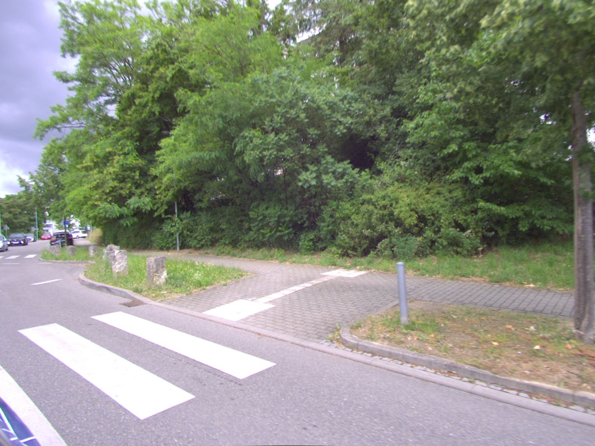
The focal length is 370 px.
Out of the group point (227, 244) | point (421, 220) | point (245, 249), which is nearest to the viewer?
point (421, 220)

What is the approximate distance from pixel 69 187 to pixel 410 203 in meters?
22.7

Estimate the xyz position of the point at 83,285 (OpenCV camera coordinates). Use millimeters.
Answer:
(-5457, 1554, 9385)

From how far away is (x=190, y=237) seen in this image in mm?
17979

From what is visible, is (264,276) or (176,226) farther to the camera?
(176,226)

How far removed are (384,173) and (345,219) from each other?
2215mm

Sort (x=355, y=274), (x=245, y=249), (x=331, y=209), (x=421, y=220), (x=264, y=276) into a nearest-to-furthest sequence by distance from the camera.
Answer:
1. (x=355, y=274)
2. (x=264, y=276)
3. (x=421, y=220)
4. (x=331, y=209)
5. (x=245, y=249)

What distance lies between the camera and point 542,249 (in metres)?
8.56

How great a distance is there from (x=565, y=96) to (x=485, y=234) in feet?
20.5

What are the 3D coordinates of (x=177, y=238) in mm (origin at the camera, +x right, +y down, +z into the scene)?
(-6160, 760, 18964)

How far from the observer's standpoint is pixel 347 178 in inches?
487

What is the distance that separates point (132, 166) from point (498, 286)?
18.6 m

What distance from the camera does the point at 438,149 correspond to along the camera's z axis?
33.7ft

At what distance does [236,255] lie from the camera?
13.5m

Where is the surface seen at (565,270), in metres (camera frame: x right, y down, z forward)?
(4.95, 0.85, 6.95)

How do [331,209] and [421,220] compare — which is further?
[331,209]

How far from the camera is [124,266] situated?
988 centimetres

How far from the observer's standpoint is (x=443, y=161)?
9905mm

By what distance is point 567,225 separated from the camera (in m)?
8.25

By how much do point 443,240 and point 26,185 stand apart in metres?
31.6

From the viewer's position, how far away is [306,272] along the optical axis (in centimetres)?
865

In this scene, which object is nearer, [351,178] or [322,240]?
[351,178]

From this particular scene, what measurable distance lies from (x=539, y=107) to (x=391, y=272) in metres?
4.75
